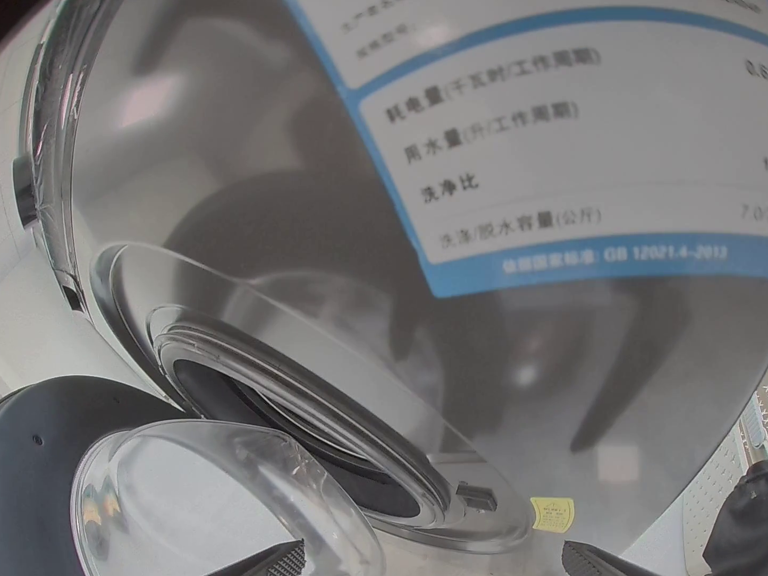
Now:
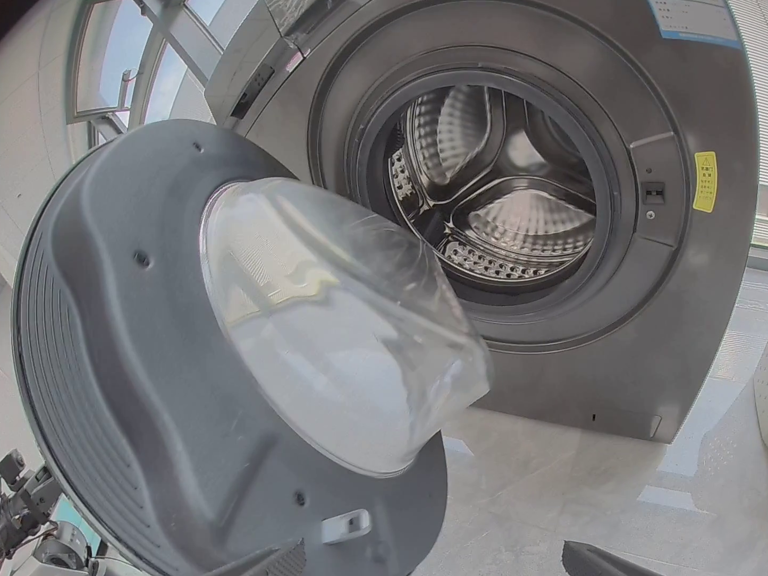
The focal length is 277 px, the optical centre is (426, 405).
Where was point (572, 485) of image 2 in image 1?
out of view
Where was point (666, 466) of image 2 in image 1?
out of view
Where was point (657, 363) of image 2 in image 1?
[533, 569]
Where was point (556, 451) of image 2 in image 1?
out of view
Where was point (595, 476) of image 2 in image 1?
out of view
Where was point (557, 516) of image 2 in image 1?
out of view
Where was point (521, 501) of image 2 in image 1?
out of view
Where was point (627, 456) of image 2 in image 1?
out of view
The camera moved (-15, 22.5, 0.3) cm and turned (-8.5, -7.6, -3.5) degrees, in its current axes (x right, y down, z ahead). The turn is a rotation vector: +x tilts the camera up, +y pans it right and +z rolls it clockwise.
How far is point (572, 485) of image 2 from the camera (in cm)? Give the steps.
Match in image 1: out of view, so can't triangulate
Estimated depth ≈ 49.7 cm
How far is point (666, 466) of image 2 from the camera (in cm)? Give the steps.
Match in image 1: out of view, so can't triangulate
Estimated depth ≈ 42.3 cm
